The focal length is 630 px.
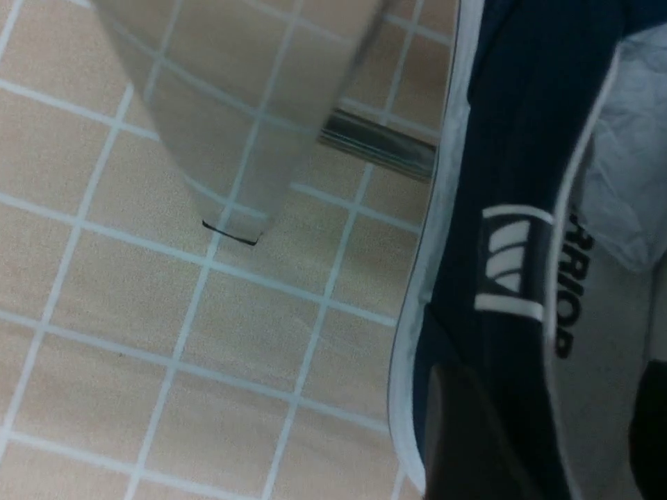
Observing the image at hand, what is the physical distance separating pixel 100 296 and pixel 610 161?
174mm

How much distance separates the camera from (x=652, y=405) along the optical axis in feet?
0.362

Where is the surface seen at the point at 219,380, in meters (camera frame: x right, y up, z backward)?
(-0.043, -0.049, -0.235)

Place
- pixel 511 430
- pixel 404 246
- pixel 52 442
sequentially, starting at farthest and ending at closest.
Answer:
1. pixel 404 246
2. pixel 52 442
3. pixel 511 430

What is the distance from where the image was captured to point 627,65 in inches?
6.50

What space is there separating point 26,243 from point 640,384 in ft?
0.659

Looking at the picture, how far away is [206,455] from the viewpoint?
0.760 feet

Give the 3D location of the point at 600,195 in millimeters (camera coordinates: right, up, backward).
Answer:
(72, 15, -173)

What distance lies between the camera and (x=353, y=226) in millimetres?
250

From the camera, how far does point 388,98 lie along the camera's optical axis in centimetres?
25.6

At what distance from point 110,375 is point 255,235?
74 millimetres

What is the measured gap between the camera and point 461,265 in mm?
137

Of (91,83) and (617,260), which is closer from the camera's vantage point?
(617,260)

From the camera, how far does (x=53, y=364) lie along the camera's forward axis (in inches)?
8.79

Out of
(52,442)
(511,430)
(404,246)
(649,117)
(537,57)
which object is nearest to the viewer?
(511,430)

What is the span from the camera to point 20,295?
0.223 metres

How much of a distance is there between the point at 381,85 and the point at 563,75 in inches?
5.18

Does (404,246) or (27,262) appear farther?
(404,246)

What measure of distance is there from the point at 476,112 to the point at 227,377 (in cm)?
14.0

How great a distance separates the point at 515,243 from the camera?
0.123 metres

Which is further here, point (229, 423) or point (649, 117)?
point (229, 423)

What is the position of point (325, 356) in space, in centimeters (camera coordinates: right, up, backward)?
(-0.3, -4.2, -24.4)
